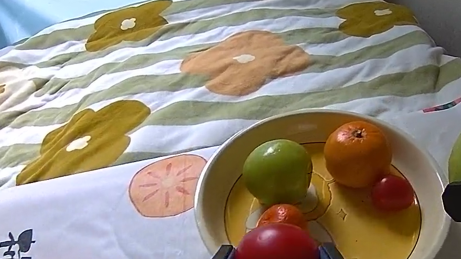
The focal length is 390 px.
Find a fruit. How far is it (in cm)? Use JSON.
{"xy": [358, 155], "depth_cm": 31.3}
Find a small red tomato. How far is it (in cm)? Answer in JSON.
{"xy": [277, 257], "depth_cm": 13.6}
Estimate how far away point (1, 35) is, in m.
1.316
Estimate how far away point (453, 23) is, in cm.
103.2
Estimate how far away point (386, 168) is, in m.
0.320
